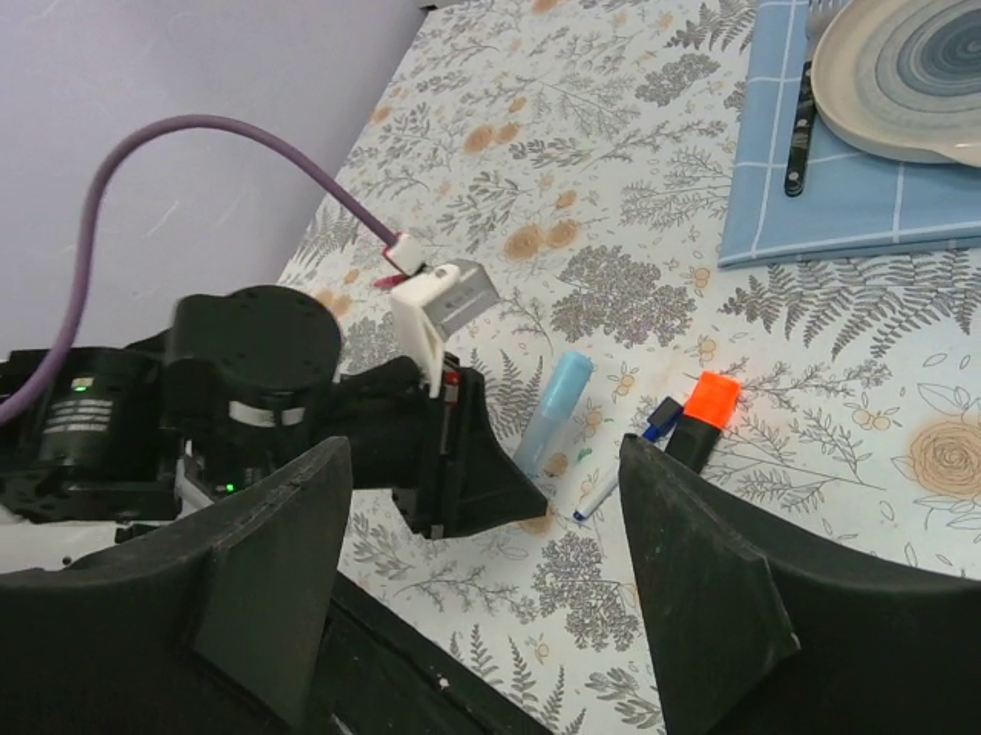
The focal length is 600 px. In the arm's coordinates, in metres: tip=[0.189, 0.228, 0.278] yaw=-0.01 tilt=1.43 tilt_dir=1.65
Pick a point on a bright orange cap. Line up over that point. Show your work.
Bright orange cap: pixel (713, 398)
Spot straight below the gripper: (748, 604)
Offset right in the image ≈ 0.007 m (measured parallel to the ground, though from here the point appears left of the landing spot)
Offset up in the image ≈ 0.121 m
Image right, in the arm's axes = (cos(yaw), sin(yaw)) = (cos(-0.01), sin(-0.01)) = (1.000, -0.010)
Image up, in the arm's axes = (-sin(yaw), cos(yaw)) = (0.010, 1.000)
Move = offset right × image right + offset up × image up = 0.007 × (1.000, -0.010) + 0.121 × (0.010, 1.000) = (0.008, 0.121) m
Target = tip + move = (0.189, 0.228) + (0.008, 0.121) = (0.197, 0.349) m
Distance to move = √(0.008² + 0.121²) = 0.121 m
Lined up before moving (within 0.02 m)? 0.121 ≥ 0.02, so no
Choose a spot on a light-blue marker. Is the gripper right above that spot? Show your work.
Light-blue marker: pixel (574, 371)
Spot straight below the gripper: (748, 604)
Offset right in the image ≈ -0.081 m
Offset up in the image ≈ 0.162 m
Image right, in the arm's axes = (cos(yaw), sin(yaw)) = (cos(-0.01), sin(-0.01)) = (1.000, -0.010)
Image up, in the arm's axes = (-sin(yaw), cos(yaw)) = (0.010, 1.000)
Move = offset right × image right + offset up × image up = -0.081 × (1.000, -0.010) + 0.162 × (0.010, 1.000) = (-0.079, 0.163) m
Target = tip + move = (0.189, 0.228) + (-0.079, 0.163) = (0.110, 0.391) m
Distance to move = √((-0.079)² + 0.163²) = 0.181 m
Lined up (within 0.02 m)? 0.181 ≥ 0.02, so no
